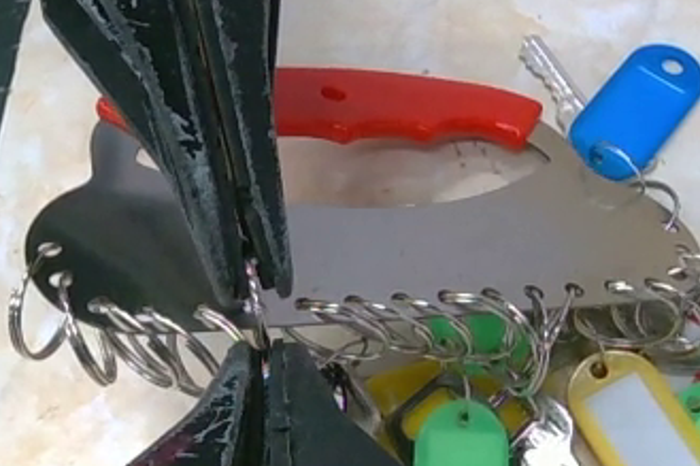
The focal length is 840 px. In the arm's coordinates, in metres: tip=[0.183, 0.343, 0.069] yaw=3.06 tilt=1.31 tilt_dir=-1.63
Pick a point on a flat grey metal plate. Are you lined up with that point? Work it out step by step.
Flat grey metal plate: at (467, 241)
Where the gripper would land if it went straight down: (299, 435)
Error right in the image ≈ 0.038 m
Error up in the image ≈ 0.029 m
Image right, in the arm's axes = (cos(yaw), sin(yaw)) = (cos(3.06), sin(3.06)) = (-0.997, 0.082)
Image up, in the arm's axes = (-sin(yaw), cos(yaw)) = (-0.082, -0.997)
Move = error right · image right + error up · image up = 0.038 · (-0.997, 0.082) + 0.029 · (-0.082, -0.997) = (-0.040, -0.026) m
Target = tip + move = (0.183, 0.343) + (-0.040, -0.026) = (0.143, 0.317) m
Distance to move = √((-0.040)² + (-0.026)²) = 0.048 m
Lined up (within 0.02 m)? 0.048 ≥ 0.02, so no
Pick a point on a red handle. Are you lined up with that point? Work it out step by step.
Red handle: at (403, 107)
Where the gripper would land if it went straight down: (299, 435)
Error right in the image ≈ 0.029 m
Error up in the image ≈ 0.079 m
Image right, in the arm's axes = (cos(yaw), sin(yaw)) = (cos(3.06), sin(3.06)) = (-0.997, 0.082)
Image up, in the arm's axes = (-sin(yaw), cos(yaw)) = (-0.082, -0.997)
Move = error right · image right + error up · image up = 0.029 · (-0.997, 0.082) + 0.079 · (-0.082, -0.997) = (-0.035, -0.076) m
Target = tip + move = (0.183, 0.343) + (-0.035, -0.076) = (0.148, 0.267) m
Distance to move = √((-0.035)² + (-0.076)²) = 0.084 m
Lined up (within 0.02 m)? 0.084 ≥ 0.02, so no
